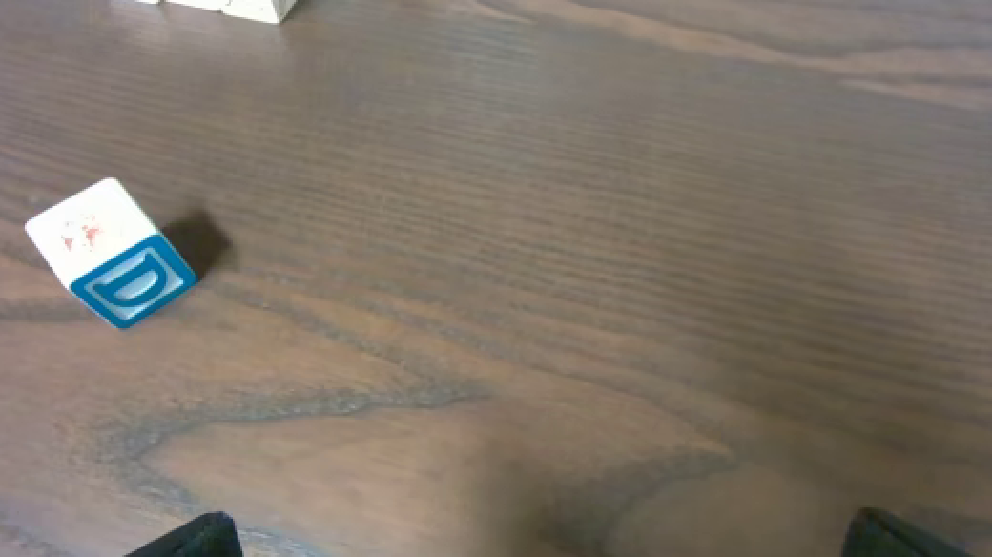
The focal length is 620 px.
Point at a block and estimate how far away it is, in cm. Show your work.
Pixel: (115, 262)
Endpoints: (68, 287), (150, 221)
Size in pixels = √((150 - 68)² + (287 - 221)²) = 105 px
Real size ≈ 3.0 cm
Distance = focal length × real size / size in pixels = 620 × 3.0 / 105 = 17.7 cm
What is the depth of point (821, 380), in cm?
20.3
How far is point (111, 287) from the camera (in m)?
0.190
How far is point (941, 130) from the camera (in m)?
0.257
